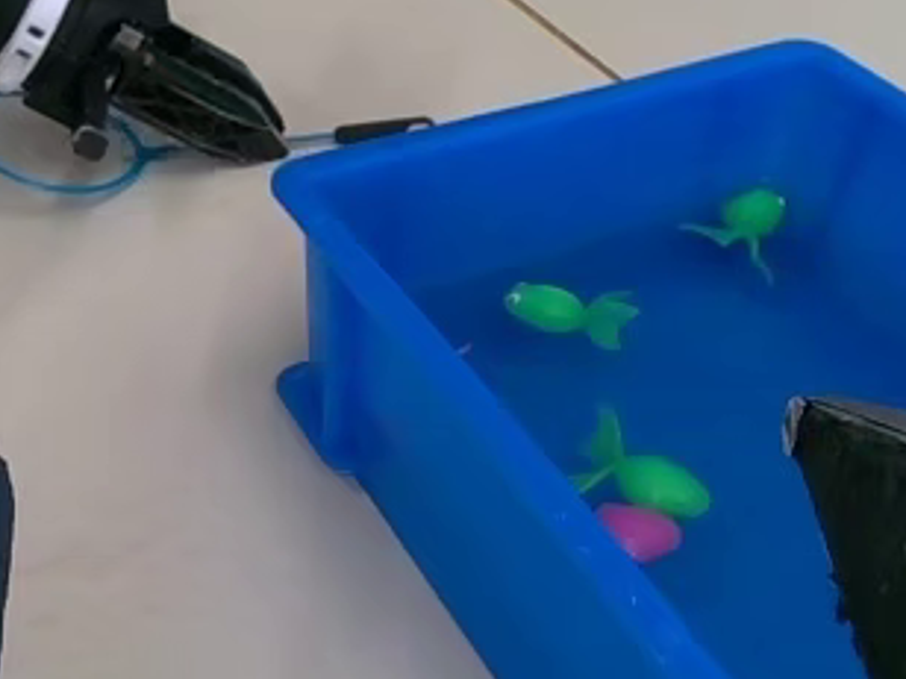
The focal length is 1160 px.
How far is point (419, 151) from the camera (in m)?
0.30
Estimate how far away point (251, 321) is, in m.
0.38
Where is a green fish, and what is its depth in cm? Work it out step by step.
Location: (657, 483)
Edges: (586, 446), (710, 499)
Span in pixels = √((710 - 586)² + (499 - 446)²) = 135 px
Physical span ≈ 3.7 cm
Depth = focal length · physical span / span in pixels = 1160 · 3.7 / 135 = 31.8 cm
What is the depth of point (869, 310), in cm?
36.3
